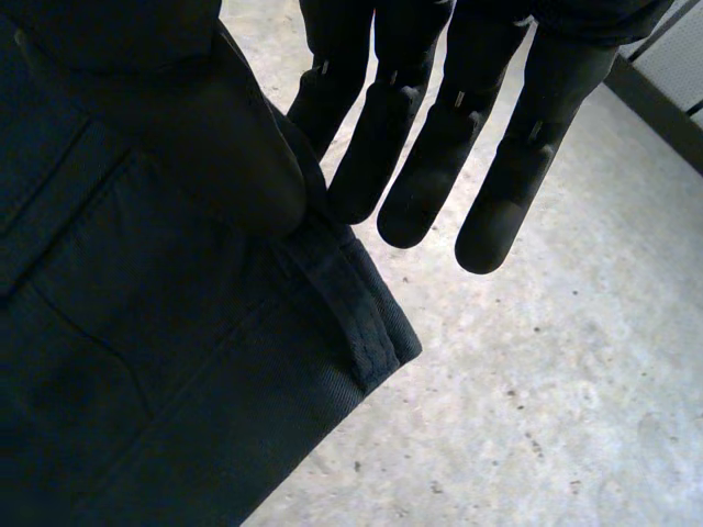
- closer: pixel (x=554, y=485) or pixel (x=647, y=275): pixel (x=554, y=485)
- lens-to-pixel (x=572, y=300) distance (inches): 30.1
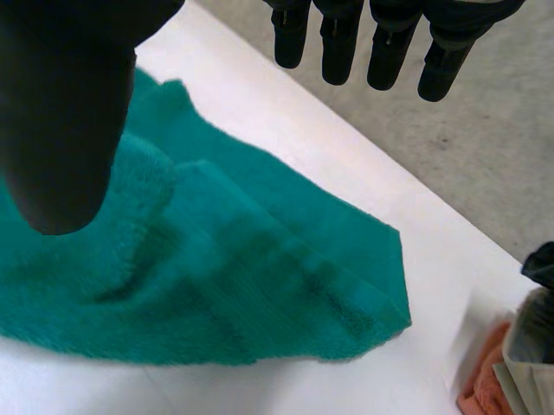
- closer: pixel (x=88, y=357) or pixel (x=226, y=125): pixel (x=88, y=357)
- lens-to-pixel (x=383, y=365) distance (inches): 9.8
